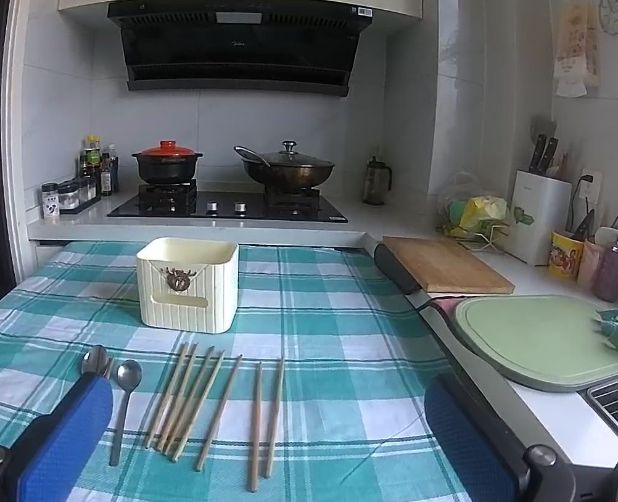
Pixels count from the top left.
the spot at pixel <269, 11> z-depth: 1.073 m.
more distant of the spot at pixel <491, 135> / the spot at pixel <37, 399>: The spot at pixel <491, 135>.
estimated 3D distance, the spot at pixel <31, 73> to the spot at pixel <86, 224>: 0.533 m.
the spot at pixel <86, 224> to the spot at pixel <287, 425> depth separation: 0.542 m.
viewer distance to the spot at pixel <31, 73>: 0.837 m.
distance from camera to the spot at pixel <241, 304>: 0.734 m.
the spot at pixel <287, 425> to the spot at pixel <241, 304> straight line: 0.339 m.
